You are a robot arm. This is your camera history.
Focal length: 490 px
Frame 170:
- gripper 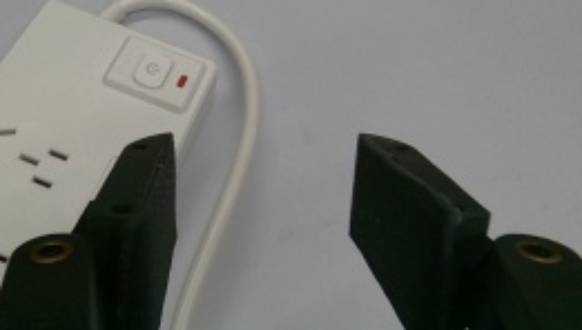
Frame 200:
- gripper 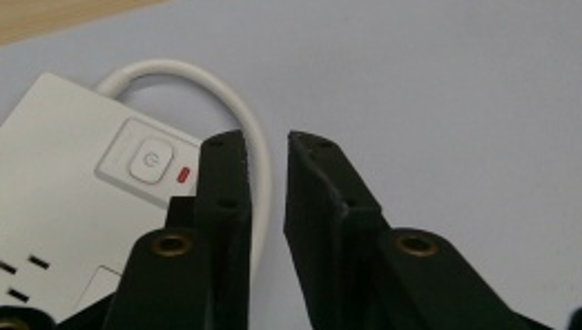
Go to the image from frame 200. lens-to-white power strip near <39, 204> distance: 17 cm
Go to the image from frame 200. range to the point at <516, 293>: 22 cm
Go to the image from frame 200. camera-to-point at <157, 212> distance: 18 cm
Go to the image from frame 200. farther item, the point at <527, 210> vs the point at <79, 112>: the point at <527, 210>
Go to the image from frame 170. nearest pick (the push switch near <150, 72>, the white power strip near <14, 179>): the white power strip
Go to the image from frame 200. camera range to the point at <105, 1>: 27 cm
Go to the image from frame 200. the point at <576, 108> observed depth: 27 cm
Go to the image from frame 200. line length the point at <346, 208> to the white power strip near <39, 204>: 13 cm
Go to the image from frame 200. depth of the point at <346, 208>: 8 cm
